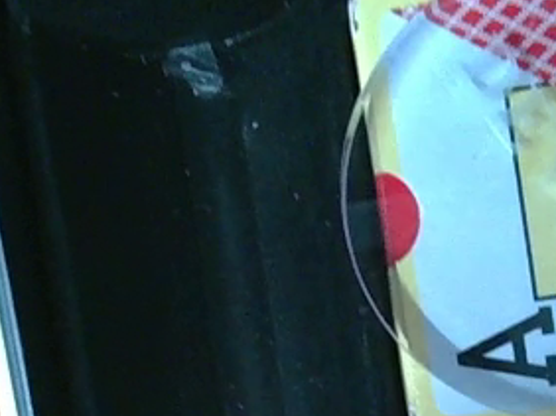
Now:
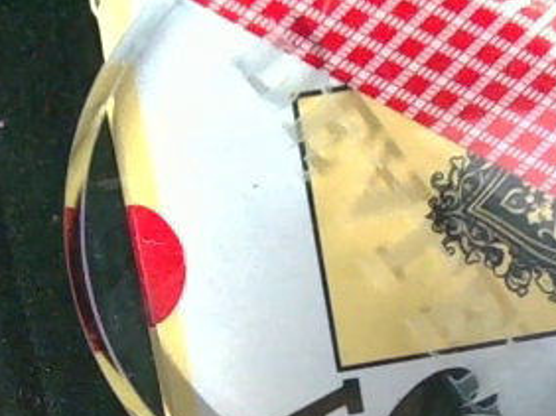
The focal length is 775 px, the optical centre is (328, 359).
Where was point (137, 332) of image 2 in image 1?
[380, 268]
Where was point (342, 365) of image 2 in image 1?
[538, 296]
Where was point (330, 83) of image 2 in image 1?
[534, 81]
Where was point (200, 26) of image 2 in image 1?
[437, 40]
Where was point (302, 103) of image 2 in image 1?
[512, 96]
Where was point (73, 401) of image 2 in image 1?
[300, 342]
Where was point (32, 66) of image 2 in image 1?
[283, 79]
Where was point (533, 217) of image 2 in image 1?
out of view
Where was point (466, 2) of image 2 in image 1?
out of view
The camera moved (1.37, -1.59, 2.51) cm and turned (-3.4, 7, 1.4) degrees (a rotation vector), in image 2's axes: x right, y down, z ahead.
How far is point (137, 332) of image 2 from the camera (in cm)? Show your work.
Match in image 1: (380, 268)
Lens distortion: small
Corrected for the turn = (380, 268) rotated by (3.4, -7, -1.4) degrees = (282, 221)
Parallax in x = 282 - 137 = 145 px
Pixels from centre = 282 - 328 = -46 px
Depth = (focal length * move right - pixels from centre * move ahead) / parallax = (775 * 1.37 - (-46) * 2.51) / 145 = (1061.75 - (-115.46)) / 145 = 1177.21 / 145 = 8.1 cm
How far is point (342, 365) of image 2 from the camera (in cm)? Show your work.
Match in image 1: (538, 296)
Lens distortion: small
Corrected for the turn = (538, 296) rotated by (3.4, -7, -1.4) degrees = (438, 248)
Parallax in y = 248 - 365 = -117 px
Pixels from centre = 248 - 359 = -111 px
Depth = (focal length * move down - pixels from centre * move ahead) / parallax = (775 * (-1.59) - (-111) * 2.51) / (-117) = (-1232.25 - (-278.61)) / (-117) = -953.64 / (-117) = 8.2 cm
